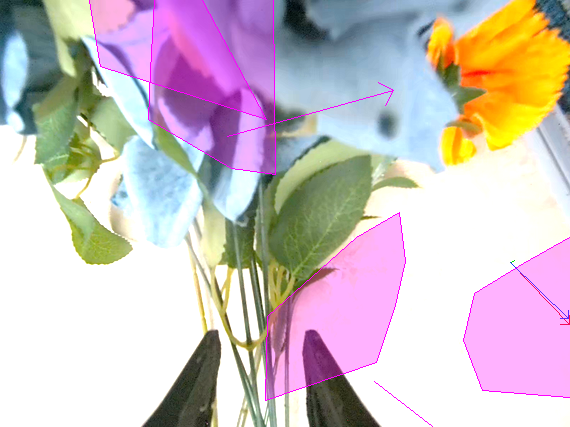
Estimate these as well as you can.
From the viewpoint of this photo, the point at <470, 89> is 10.7 cm away.
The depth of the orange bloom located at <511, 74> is 10.2 cm.
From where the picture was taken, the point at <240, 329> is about 14.2 cm away.
